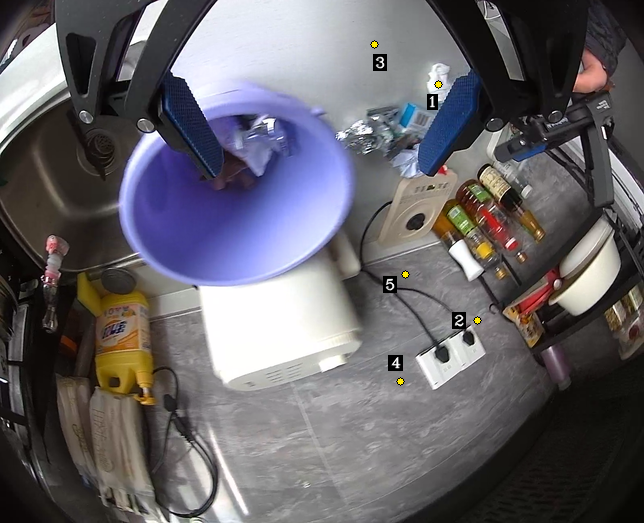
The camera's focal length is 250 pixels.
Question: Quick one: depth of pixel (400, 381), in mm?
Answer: 434

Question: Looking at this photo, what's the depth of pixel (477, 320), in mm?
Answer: 525

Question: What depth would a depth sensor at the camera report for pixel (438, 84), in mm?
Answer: 294

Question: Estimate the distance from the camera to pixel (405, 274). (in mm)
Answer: 594

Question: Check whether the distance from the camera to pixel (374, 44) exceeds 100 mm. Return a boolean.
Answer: True

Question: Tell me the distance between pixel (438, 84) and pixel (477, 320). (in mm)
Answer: 544

